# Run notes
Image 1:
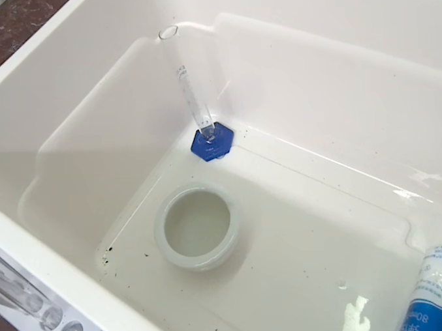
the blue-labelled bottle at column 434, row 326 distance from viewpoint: 28 centimetres
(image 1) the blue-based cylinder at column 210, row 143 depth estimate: 43 centimetres
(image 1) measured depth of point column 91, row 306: 19 centimetres
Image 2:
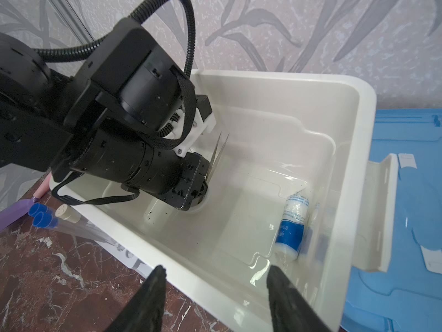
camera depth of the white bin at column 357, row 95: 18 centimetres
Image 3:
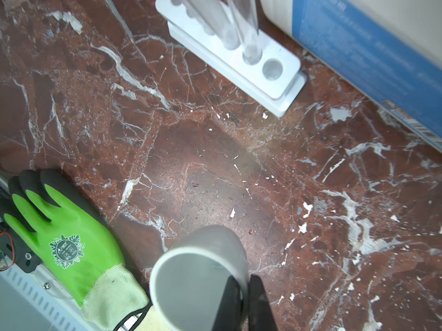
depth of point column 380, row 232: 21 centimetres
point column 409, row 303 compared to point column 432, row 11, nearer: point column 432, row 11
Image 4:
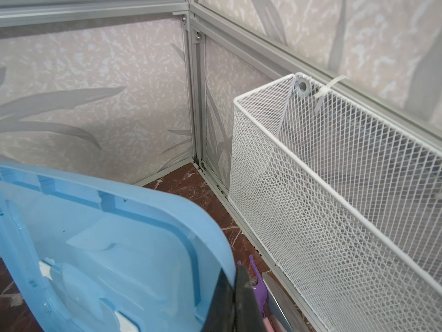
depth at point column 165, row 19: 35 centimetres
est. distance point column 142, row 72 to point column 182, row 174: 27 centimetres
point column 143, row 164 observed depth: 55 centimetres
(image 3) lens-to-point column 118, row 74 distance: 27 centimetres
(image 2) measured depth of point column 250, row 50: 41 centimetres
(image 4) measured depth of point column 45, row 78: 32 centimetres
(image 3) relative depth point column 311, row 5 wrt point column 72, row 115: -17 centimetres
